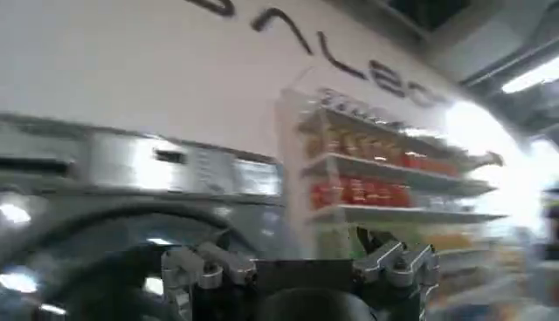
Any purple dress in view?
nope
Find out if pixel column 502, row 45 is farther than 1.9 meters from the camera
yep
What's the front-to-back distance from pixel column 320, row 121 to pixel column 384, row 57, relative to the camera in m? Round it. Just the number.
1.7
